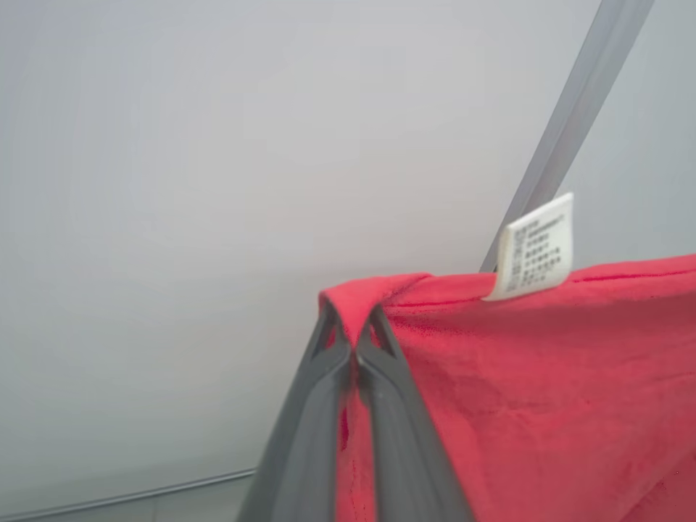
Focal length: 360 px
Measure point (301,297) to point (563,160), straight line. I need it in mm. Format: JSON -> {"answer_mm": 334}
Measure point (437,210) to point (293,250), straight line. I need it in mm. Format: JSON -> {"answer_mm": 157}
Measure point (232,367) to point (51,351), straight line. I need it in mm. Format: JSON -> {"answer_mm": 177}
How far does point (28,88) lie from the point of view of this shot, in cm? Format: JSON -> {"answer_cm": 21.8}
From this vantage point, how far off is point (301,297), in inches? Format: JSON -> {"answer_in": 15.6}
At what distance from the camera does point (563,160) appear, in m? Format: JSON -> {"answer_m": 0.395}
